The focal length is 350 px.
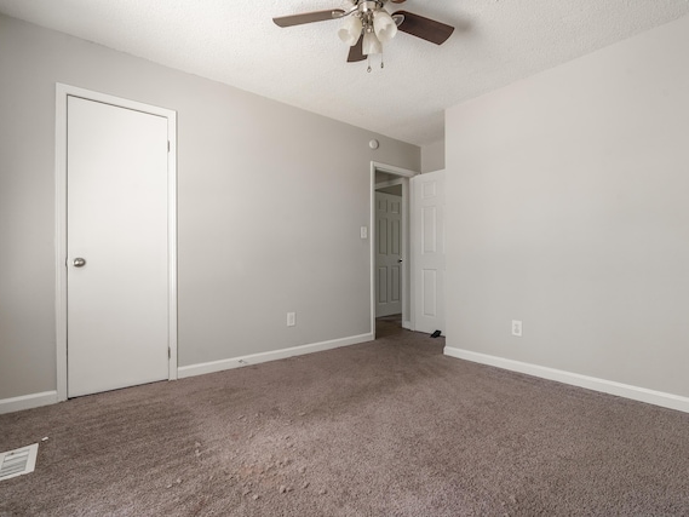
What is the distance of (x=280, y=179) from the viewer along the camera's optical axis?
3309 mm

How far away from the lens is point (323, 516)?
1240mm

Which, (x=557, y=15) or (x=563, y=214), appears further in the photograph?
(x=563, y=214)

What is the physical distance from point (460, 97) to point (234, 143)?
2.06 meters

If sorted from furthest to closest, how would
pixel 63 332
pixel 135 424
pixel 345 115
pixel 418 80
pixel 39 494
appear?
pixel 345 115
pixel 418 80
pixel 63 332
pixel 135 424
pixel 39 494

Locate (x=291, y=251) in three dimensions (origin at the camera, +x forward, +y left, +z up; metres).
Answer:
(3.38, 0.51, 0.07)

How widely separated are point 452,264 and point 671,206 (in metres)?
1.65

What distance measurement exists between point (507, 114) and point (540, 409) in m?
2.30

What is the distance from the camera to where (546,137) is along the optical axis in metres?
2.66

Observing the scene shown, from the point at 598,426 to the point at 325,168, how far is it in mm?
3004

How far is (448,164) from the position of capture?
338 centimetres

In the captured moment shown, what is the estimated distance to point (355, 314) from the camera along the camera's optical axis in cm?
384

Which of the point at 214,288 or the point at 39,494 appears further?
the point at 214,288

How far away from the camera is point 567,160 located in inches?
99.8

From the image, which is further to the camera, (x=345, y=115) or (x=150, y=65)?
(x=345, y=115)

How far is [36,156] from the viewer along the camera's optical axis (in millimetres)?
2285

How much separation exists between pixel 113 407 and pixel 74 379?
41 cm

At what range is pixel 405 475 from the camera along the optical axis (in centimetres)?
145

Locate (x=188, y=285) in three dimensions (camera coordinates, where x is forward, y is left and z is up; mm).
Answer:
(2815, 1227, -210)

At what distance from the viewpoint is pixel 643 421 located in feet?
6.17

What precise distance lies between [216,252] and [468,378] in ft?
7.40

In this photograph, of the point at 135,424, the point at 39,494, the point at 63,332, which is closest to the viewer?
the point at 39,494

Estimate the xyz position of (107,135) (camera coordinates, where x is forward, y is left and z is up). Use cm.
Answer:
(250, 164, 86)
